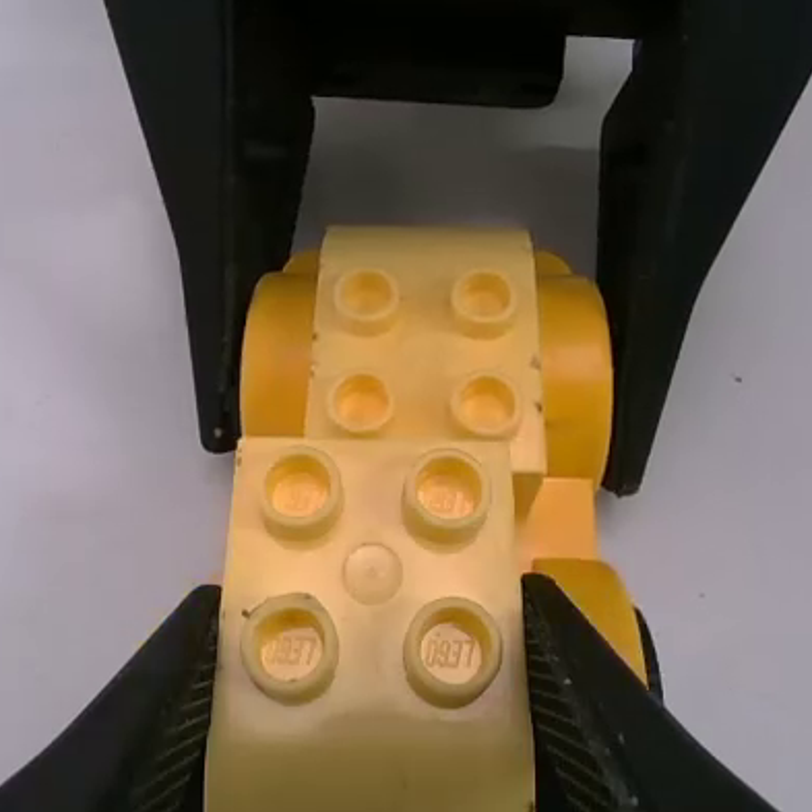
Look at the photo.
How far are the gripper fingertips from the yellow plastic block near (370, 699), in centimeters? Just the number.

1.6

